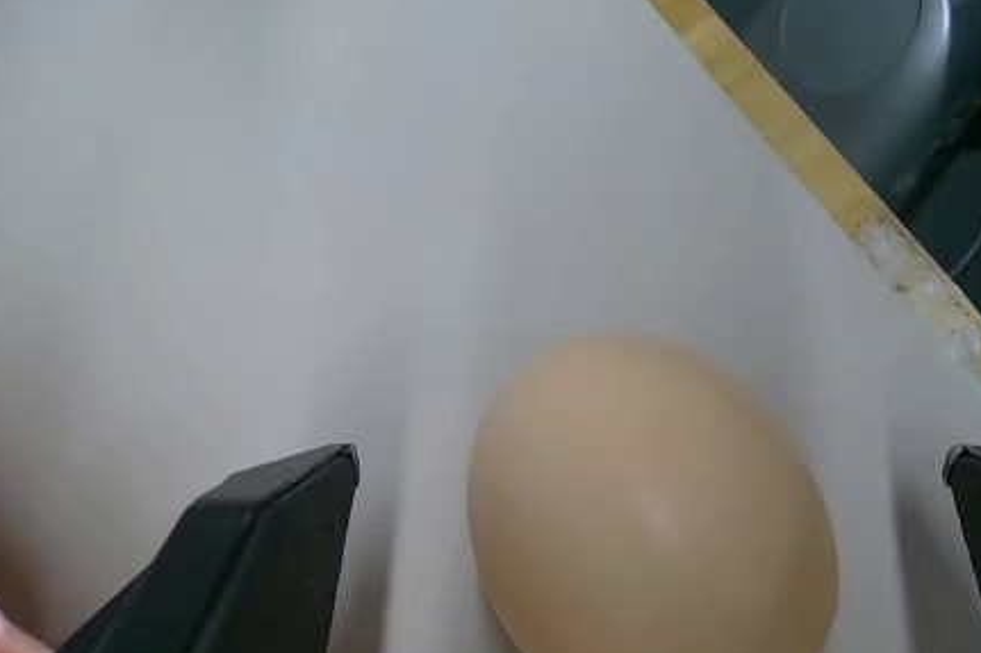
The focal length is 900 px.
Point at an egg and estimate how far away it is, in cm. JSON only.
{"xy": [652, 528], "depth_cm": 8.3}
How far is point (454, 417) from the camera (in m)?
0.128
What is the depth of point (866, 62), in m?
0.313
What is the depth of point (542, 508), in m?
0.089
